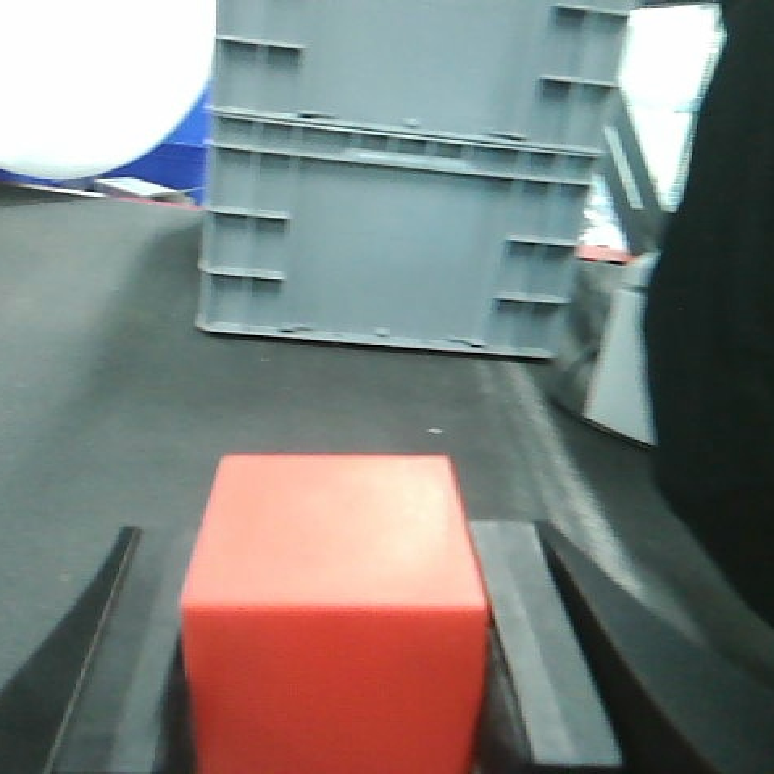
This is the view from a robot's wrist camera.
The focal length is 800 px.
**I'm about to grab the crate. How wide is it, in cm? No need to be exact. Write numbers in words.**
twenty-two centimetres

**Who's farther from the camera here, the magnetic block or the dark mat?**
the dark mat

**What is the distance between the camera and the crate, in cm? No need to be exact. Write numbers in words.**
eighty-one centimetres

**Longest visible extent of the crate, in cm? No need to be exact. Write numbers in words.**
thirty-eight centimetres

